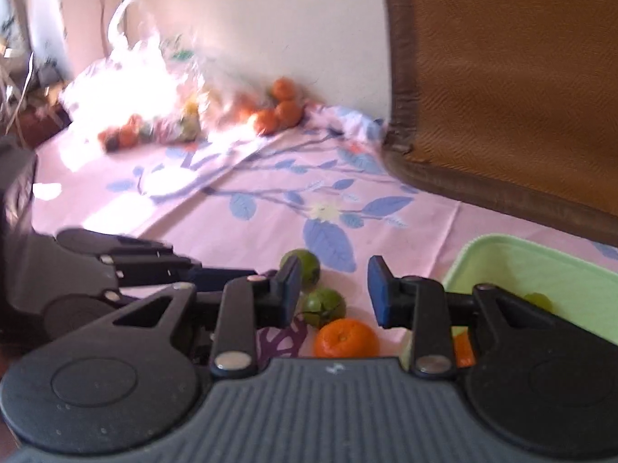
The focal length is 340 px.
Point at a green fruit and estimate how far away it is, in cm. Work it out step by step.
Location: (324, 305)
Endpoints: (302, 315), (343, 297)
Span in pixels = sqrt((343 - 302)^2 + (315 - 297)^2) = 45 px
Actual span ≈ 2.8 cm
Distance = focal length * actual span / span in pixels = 340 * 2.8 / 45 = 21.2 cm
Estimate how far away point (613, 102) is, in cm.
25.5
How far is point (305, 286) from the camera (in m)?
0.222
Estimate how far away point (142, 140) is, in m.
0.423
